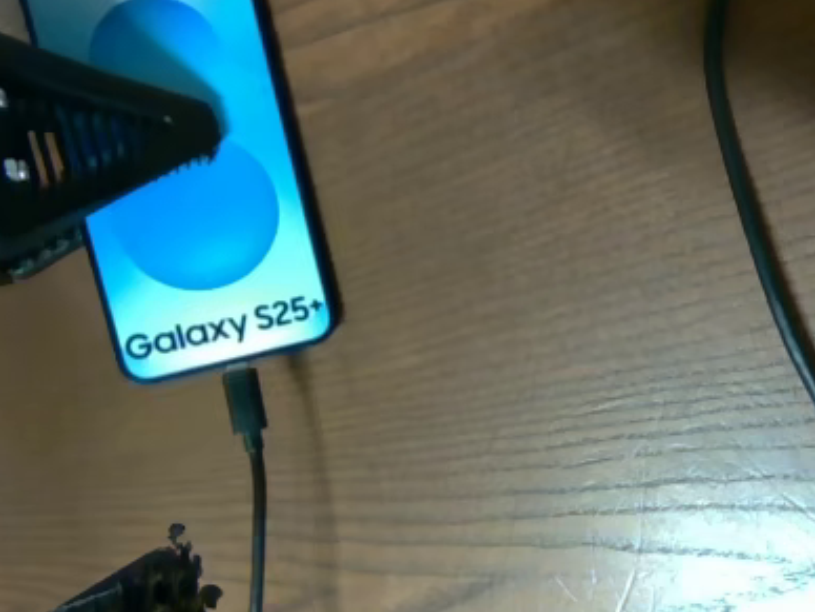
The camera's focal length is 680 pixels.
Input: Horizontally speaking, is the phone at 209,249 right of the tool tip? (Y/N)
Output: N
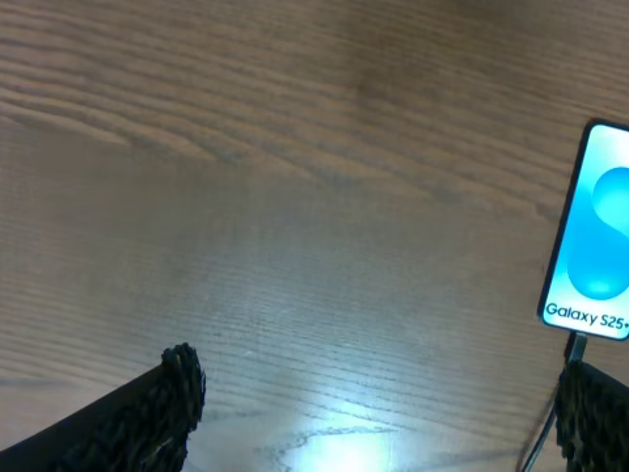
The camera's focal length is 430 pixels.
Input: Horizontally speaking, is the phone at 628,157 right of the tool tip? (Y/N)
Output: Y
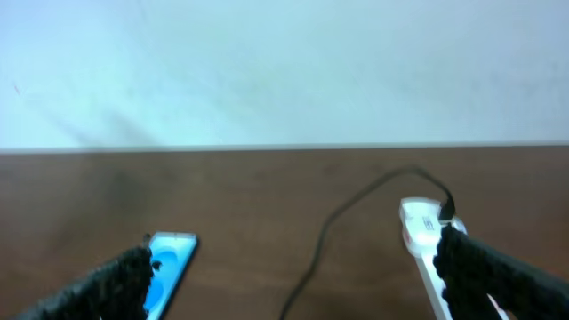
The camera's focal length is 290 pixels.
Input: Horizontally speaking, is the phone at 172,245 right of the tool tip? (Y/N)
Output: N
